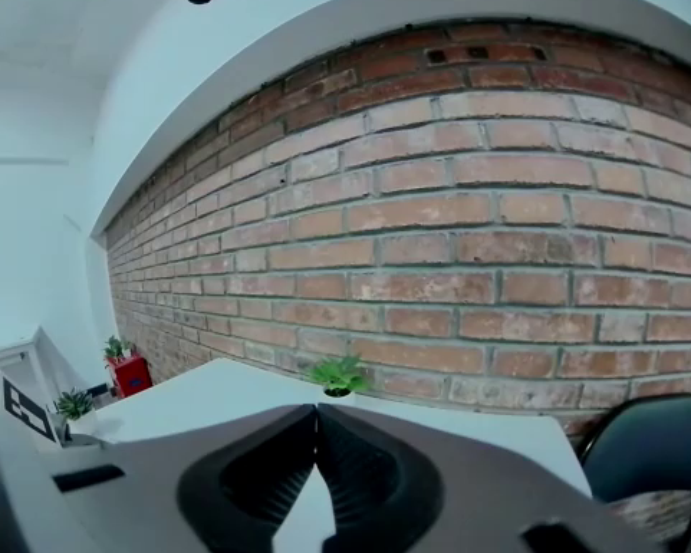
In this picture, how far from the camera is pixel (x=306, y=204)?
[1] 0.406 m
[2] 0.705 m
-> [1]
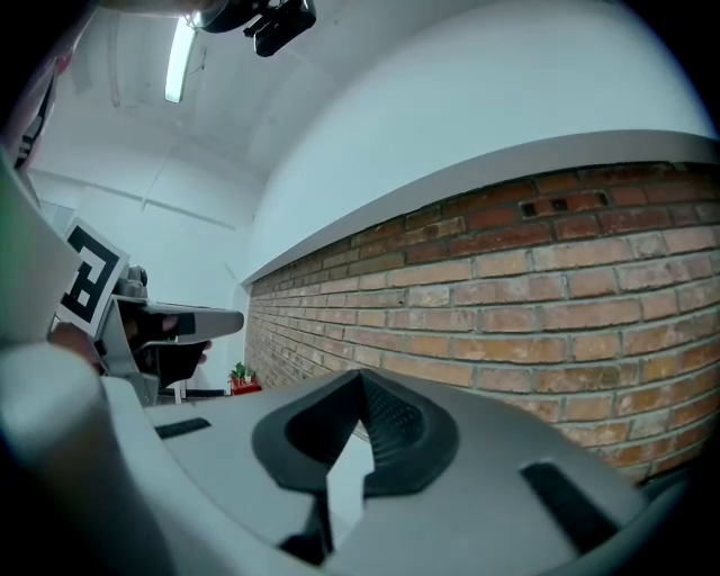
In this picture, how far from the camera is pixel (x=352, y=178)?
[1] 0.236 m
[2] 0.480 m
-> [2]
